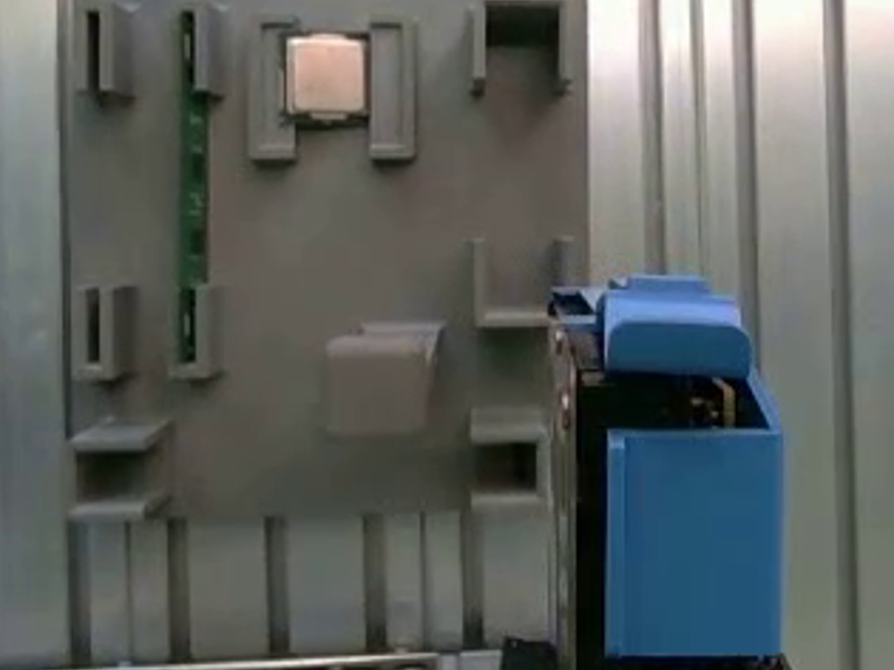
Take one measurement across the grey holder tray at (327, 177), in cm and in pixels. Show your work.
Real span ≈ 20.5 cm
Edge pixels: (69, 248), (583, 248)
Span in pixels = 583 - 69 = 514 px
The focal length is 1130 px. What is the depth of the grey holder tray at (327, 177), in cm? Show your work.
Distance from the camera = focal length · real span / span in pixels = 1130 · 20.5 / 514 = 45.1 cm
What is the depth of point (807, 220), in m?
0.476
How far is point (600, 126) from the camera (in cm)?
46.9
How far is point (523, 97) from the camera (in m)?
0.460
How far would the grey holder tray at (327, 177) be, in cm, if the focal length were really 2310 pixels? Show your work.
Distance from the camera = focal length · real span / span in pixels = 2310 · 20.5 / 514 = 92.1 cm
